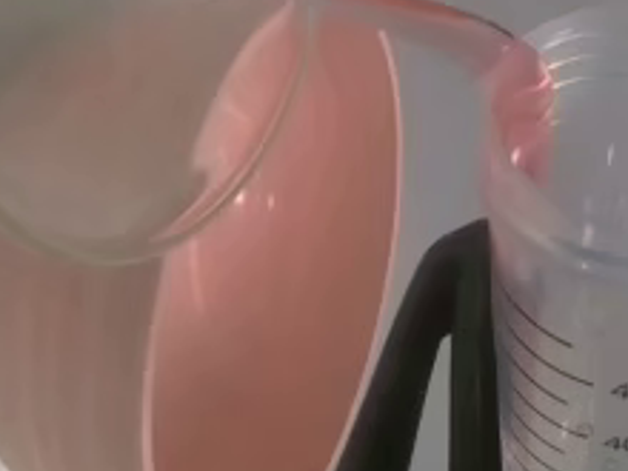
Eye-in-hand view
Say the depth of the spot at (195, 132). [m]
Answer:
0.173 meters
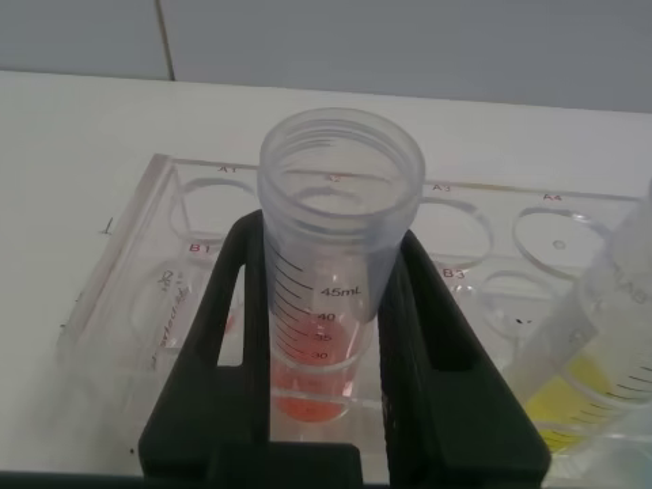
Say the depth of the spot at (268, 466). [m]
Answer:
0.060 meters
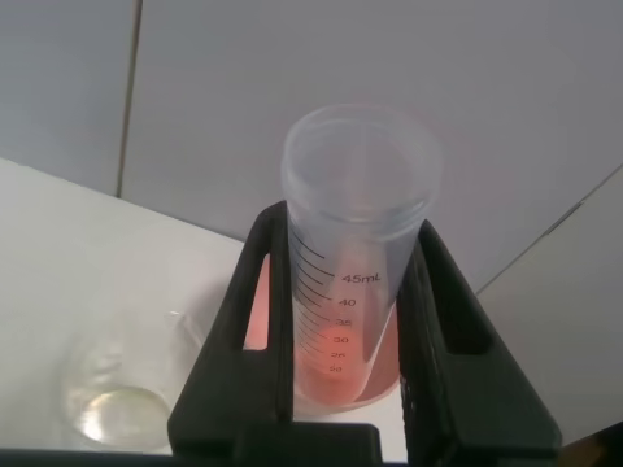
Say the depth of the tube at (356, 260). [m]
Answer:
0.101 meters
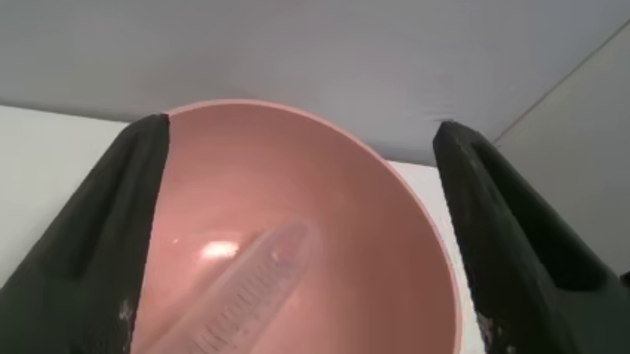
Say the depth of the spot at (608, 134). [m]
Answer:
0.380 meters
